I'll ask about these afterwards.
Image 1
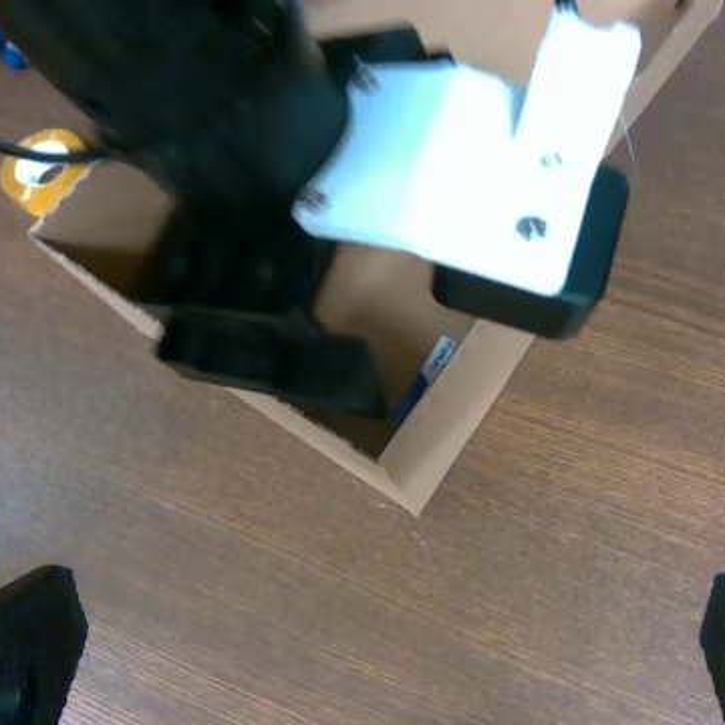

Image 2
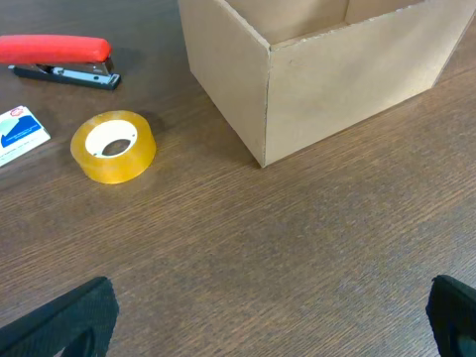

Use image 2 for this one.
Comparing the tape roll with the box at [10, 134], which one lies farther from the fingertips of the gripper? box
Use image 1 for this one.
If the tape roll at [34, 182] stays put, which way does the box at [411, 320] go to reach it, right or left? left
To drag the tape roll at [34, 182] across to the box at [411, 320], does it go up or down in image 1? down
